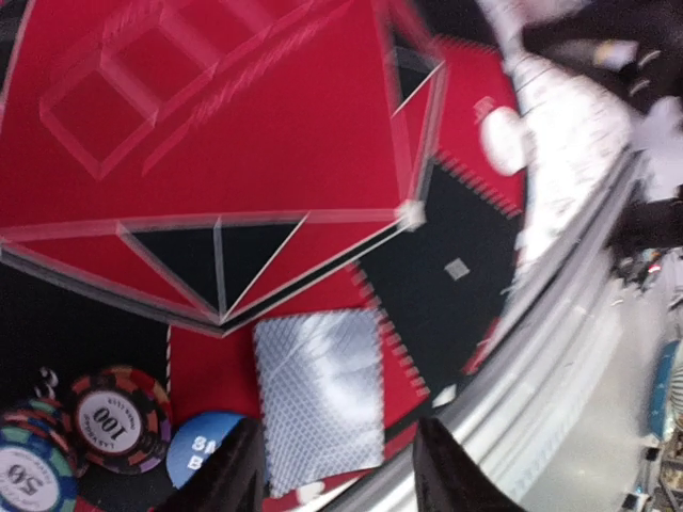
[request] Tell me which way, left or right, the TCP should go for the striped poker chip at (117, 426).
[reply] left
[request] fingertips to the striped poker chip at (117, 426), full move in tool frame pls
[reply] left: 86 millimeters; down: 23 millimeters; forward: 10 millimeters
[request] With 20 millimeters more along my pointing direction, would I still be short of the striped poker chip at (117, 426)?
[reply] no
